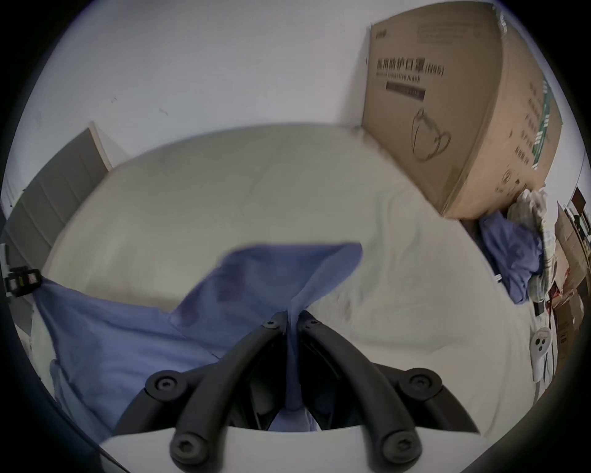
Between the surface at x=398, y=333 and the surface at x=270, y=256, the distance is 7in.
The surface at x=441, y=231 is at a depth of 10in.
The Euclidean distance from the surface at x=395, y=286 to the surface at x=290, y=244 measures 6in.
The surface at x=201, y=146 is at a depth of 20in.
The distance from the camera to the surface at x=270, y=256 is 8in.
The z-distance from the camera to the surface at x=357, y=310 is 7in.
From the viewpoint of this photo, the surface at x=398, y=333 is 6in away.
